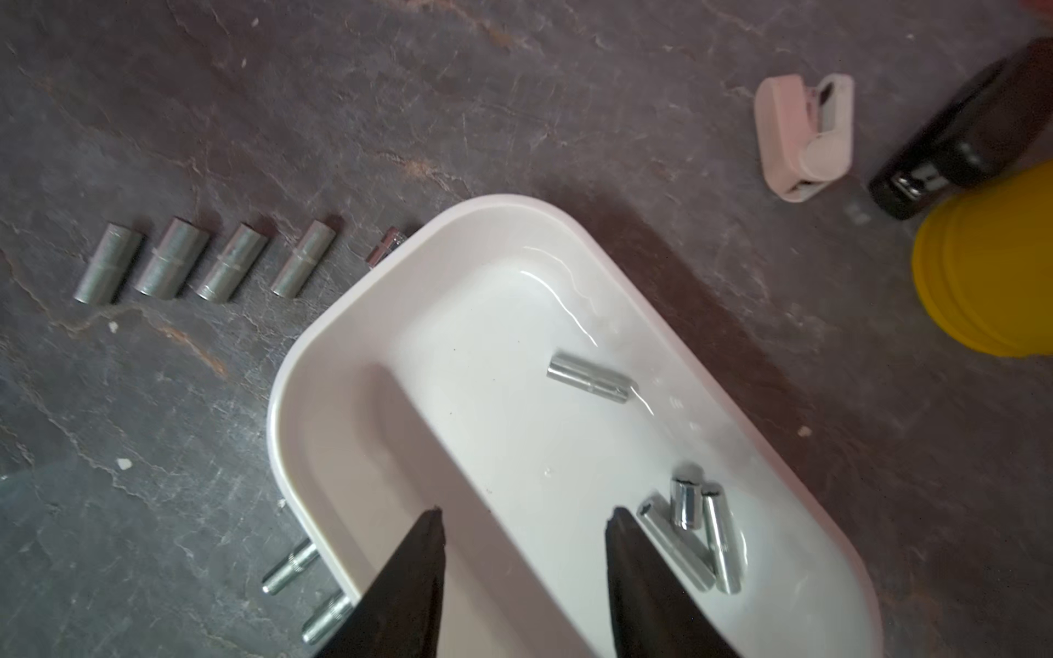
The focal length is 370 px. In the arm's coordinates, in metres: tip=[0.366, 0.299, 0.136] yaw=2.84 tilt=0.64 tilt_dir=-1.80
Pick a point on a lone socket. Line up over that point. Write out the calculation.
Lone socket: at (590, 379)
Where the gripper would land: (531, 457)
Error right in the image ≈ 0.034 m
Error up in the image ≈ 0.041 m
Image right, in the arm's axes = (cos(yaw), sin(yaw)) = (cos(2.84), sin(2.84)) = (-0.955, 0.297)
Image up, in the arm's axes = (-sin(yaw), cos(yaw)) = (-0.297, -0.955)
Move = error right × image right + error up × image up = 0.034 × (-0.955, 0.297) + 0.041 × (-0.297, -0.955) = (-0.045, -0.029) m
Target = tip + move = (0.366, 0.299) + (-0.045, -0.029) = (0.321, 0.270) m
Length of the move = √((-0.045)² + (-0.029)²) = 0.054 m
Already lined up (within 0.02 m)? 0.054 ≥ 0.02, so no
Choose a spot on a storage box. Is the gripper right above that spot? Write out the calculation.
Storage box: at (352, 302)
Where the gripper would land: (531, 457)
Error right in the image ≈ -0.077 m
Error up in the image ≈ 0.068 m
Image right, in the arm's axes = (cos(yaw), sin(yaw)) = (cos(2.84), sin(2.84)) = (-0.955, 0.297)
Image up, in the arm's axes = (-sin(yaw), cos(yaw)) = (-0.297, -0.955)
Move = error right × image right + error up × image up = -0.077 × (-0.955, 0.297) + 0.068 × (-0.297, -0.955) = (0.053, -0.088) m
Target = tip + move = (0.366, 0.299) + (0.053, -0.088) = (0.419, 0.211) m
Length of the move = √(0.053² + (-0.088)²) = 0.103 m
Lined up (within 0.02 m)? 0.103 ≥ 0.02, so no
